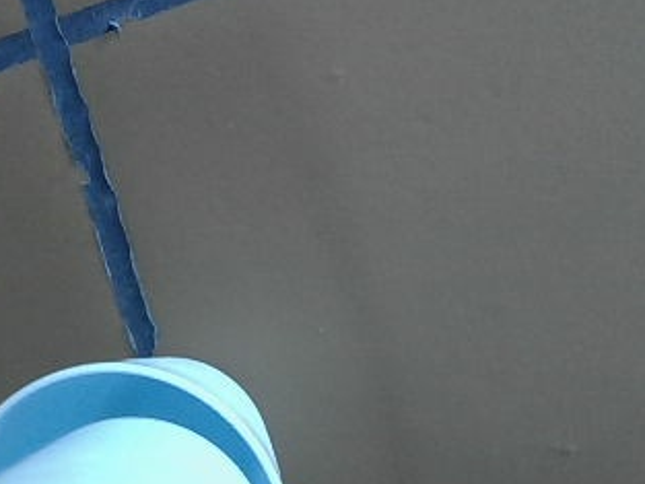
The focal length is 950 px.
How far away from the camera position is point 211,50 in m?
0.29

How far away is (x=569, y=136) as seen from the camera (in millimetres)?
290

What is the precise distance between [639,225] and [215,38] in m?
0.14

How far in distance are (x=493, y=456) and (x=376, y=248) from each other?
0.07 meters

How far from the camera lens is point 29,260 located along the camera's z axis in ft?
0.95

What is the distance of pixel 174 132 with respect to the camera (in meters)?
0.29

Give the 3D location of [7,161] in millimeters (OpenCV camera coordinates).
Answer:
(-99, -25, 290)

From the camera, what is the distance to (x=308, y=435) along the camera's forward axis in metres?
0.29

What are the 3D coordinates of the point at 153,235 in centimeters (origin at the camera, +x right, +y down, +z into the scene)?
(-5.2, -0.2, 29.1)

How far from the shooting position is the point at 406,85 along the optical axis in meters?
0.29

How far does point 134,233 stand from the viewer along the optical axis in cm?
29.1

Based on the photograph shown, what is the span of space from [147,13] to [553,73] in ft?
0.41

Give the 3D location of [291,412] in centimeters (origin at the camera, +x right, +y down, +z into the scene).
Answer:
(-1.0, 5.1, 29.2)

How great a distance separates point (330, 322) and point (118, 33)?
11.0 centimetres

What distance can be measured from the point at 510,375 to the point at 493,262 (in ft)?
0.11

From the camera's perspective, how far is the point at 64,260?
29.1 centimetres

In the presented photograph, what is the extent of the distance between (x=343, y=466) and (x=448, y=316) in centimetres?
5.5

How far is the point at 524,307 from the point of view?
29.1 cm
